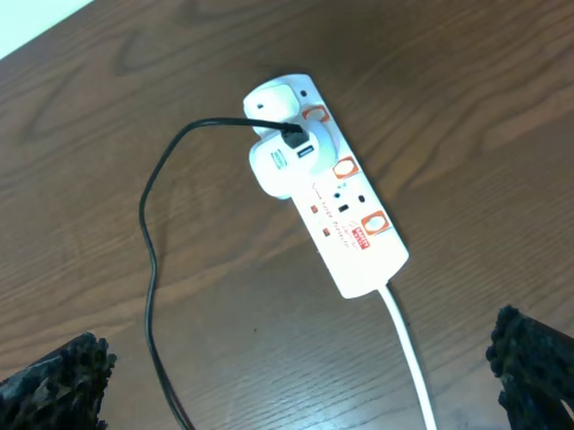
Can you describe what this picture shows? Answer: A white power strip lies on a brown wooden surface with adapters plugged into it. A black cable runs from one adapter toward the bottom of the view, and a white cord leaves the end of the strip. Dark, textured gripper fingers are visible at the lower left and right edges.
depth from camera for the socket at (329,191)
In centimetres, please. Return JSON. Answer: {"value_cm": 33.3}
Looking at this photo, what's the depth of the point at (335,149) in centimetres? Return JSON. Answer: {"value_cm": 31.2}
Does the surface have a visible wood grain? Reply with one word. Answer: Yes
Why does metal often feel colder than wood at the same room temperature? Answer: Metal conducts heat away from your skin faster than wood does.
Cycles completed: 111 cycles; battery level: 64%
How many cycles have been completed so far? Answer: 111 cycles have been completed so far.
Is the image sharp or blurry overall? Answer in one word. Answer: Sharp
